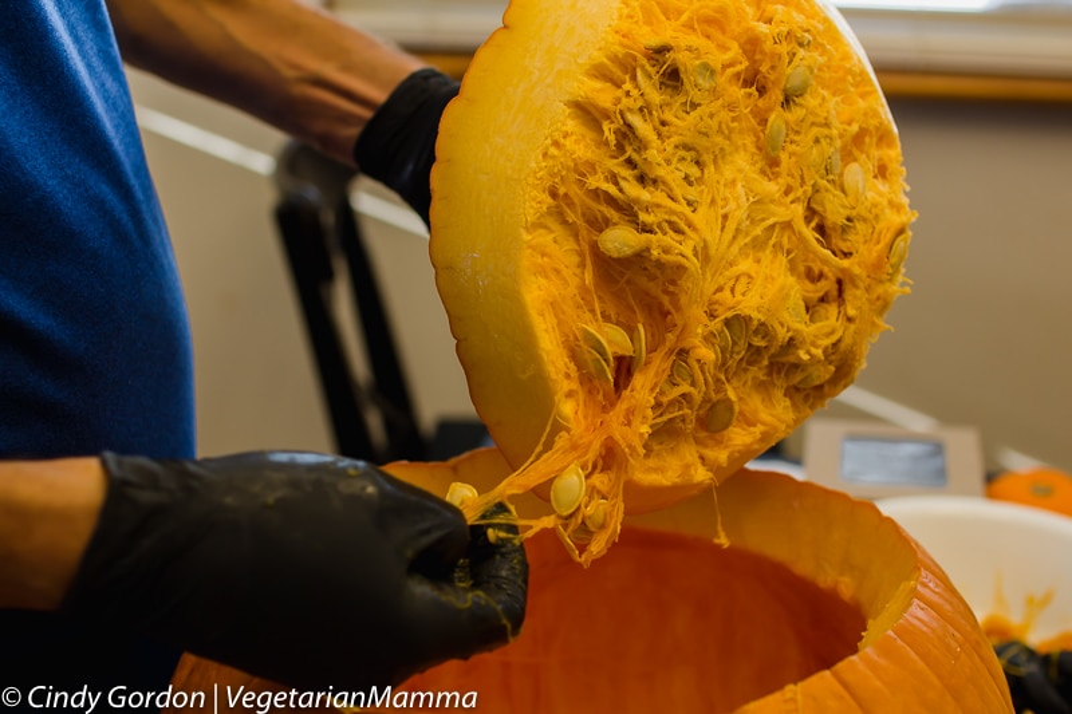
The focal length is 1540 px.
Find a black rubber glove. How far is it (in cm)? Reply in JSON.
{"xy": [296, 569], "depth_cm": 53.7}
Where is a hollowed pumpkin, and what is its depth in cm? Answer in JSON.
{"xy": [728, 611], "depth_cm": 72.1}
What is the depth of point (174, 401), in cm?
76.0
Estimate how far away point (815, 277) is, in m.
0.660
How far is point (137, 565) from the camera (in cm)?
52.8
